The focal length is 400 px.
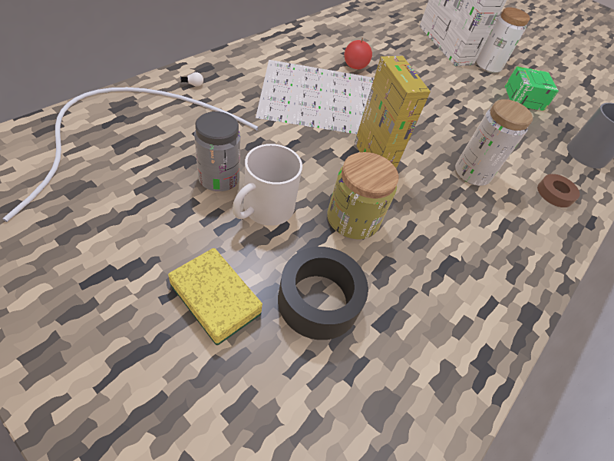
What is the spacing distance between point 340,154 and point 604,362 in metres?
0.552

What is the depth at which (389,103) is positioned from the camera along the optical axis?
0.617 metres

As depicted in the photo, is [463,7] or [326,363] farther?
[463,7]

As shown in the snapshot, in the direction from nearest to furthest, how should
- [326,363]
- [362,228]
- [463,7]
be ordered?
[326,363]
[362,228]
[463,7]

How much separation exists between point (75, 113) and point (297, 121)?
0.391 metres

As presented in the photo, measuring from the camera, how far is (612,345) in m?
0.661

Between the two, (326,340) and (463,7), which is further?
(463,7)

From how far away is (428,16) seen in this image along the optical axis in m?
1.055

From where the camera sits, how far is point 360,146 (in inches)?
28.92

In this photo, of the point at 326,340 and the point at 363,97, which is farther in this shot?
the point at 363,97

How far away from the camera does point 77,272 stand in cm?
51.6

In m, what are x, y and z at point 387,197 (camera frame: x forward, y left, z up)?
(0.551, -0.112, 0.046)

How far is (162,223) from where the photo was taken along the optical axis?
581mm

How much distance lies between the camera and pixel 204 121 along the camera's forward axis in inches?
22.11

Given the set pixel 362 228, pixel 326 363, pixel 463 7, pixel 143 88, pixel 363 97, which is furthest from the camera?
pixel 463 7

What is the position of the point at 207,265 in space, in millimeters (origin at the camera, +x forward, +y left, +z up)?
(517, 129, -45)

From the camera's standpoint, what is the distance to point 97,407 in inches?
16.78

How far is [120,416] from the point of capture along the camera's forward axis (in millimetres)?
425

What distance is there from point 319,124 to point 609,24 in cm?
121.2

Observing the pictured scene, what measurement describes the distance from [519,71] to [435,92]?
20.1 cm

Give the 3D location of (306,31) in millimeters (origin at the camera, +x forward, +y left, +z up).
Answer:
(988, 1, 491)

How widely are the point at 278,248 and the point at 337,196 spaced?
11.5 centimetres

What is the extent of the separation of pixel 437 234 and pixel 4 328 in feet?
1.969
